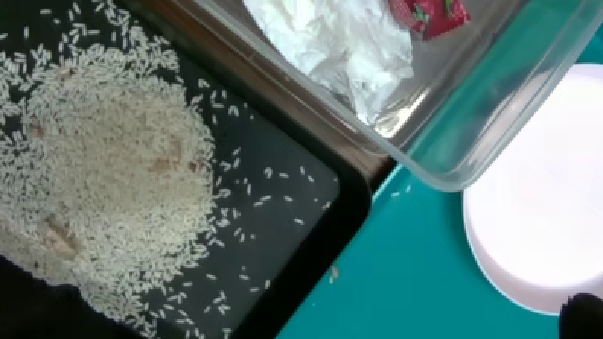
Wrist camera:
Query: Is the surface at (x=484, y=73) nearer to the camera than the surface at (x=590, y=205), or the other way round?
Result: The surface at (x=484, y=73)
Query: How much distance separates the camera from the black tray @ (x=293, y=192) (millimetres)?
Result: 340 millimetres
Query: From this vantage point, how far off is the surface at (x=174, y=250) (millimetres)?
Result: 333 millimetres
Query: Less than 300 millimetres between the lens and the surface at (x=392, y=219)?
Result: No
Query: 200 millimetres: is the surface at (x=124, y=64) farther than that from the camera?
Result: Yes
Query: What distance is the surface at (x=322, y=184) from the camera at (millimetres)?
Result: 342 millimetres
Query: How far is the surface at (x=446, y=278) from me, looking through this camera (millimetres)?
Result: 369 millimetres
